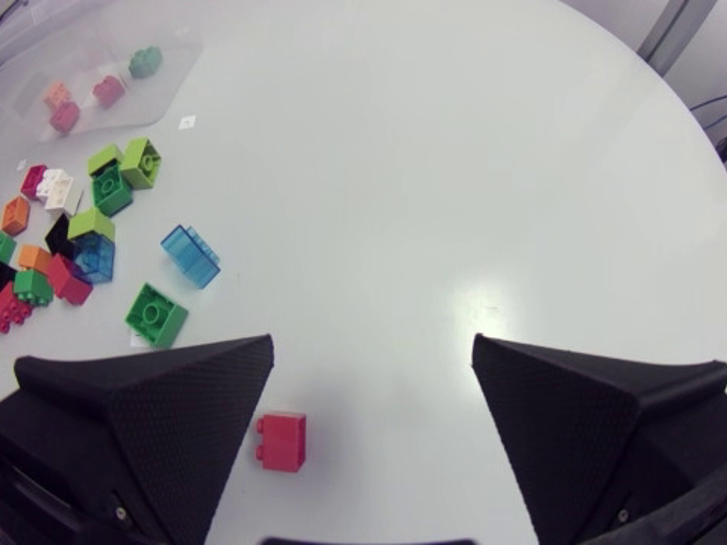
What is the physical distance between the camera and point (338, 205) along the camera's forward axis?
9.60 inches

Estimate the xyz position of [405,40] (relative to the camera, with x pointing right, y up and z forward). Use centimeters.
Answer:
(4.4, 25.6, 31.6)

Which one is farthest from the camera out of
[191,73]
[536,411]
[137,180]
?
[191,73]

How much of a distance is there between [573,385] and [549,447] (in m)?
0.018

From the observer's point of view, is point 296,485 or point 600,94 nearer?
point 296,485

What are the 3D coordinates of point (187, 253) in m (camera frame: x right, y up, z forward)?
(-0.112, 0.011, 0.198)

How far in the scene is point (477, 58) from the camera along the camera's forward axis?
0.312 m

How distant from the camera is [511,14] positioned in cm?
36.0

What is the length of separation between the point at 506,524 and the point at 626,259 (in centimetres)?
23.5

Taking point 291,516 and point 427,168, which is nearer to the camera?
point 291,516

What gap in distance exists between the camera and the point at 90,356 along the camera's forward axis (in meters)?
0.199

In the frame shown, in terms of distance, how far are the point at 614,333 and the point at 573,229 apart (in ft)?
0.304

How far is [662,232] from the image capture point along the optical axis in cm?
24.8

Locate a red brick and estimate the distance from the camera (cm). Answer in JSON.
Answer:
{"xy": [280, 441], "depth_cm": 16.4}

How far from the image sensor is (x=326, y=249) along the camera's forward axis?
0.764ft

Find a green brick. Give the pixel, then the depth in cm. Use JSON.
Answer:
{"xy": [156, 317], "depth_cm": 19.1}

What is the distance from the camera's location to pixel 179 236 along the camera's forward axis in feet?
0.656

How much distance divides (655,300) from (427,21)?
0.395 metres

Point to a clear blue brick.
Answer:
[190,256]

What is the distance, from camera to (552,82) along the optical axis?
12.12 inches
